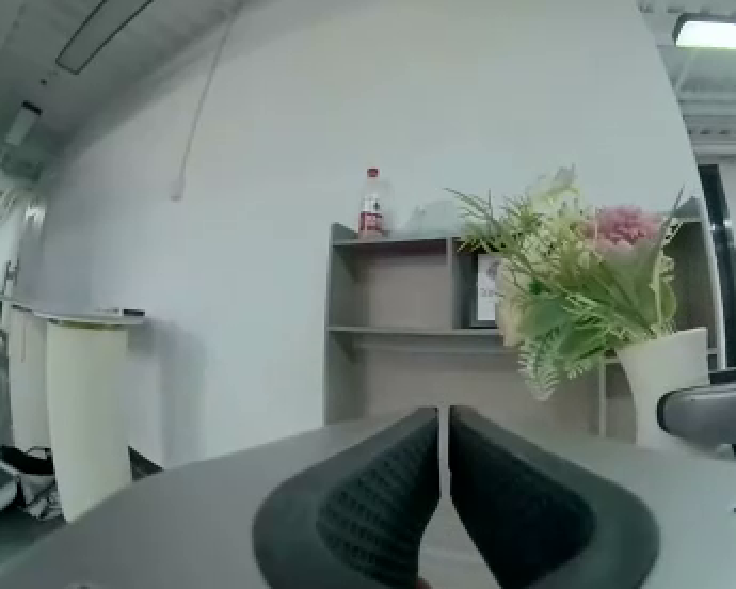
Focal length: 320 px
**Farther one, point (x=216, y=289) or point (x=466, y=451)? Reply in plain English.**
Point (x=216, y=289).

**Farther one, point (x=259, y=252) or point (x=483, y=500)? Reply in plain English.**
Point (x=259, y=252).

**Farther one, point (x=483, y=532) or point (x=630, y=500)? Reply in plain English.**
Point (x=483, y=532).

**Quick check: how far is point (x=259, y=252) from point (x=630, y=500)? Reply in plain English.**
Close to 593 mm.

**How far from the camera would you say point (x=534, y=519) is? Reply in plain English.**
That's 61 mm.

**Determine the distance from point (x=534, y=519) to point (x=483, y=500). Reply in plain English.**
23 mm

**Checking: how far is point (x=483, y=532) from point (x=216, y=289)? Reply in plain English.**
I get 615 mm.

